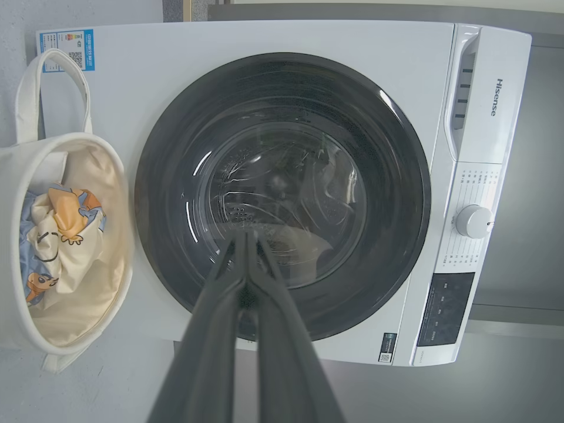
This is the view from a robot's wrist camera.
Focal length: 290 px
Can you estimate how wide the white knob actually is, in inches? A rough figure will do. -> Approx. 2 inches.
